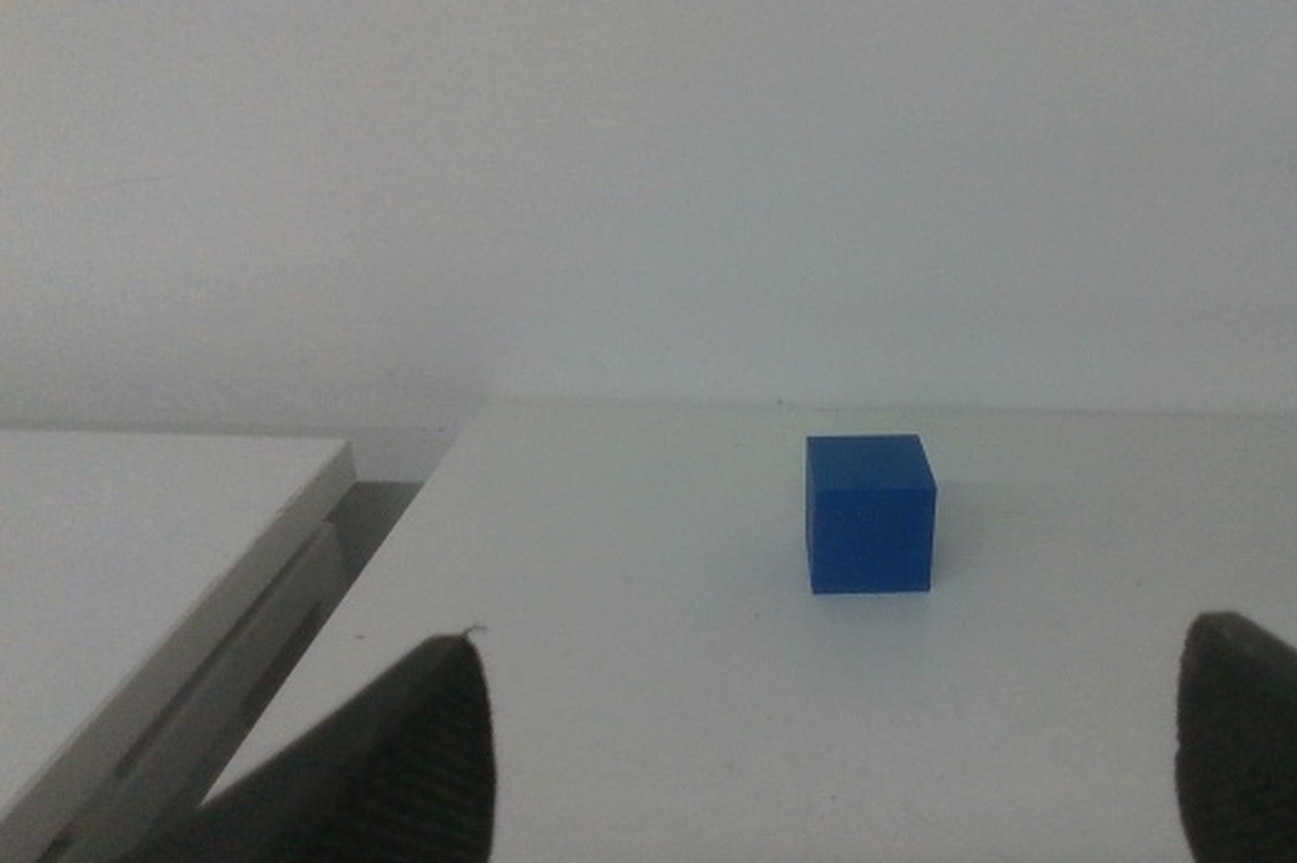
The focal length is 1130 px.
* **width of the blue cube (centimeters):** 5.0
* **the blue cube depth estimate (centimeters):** 44.1
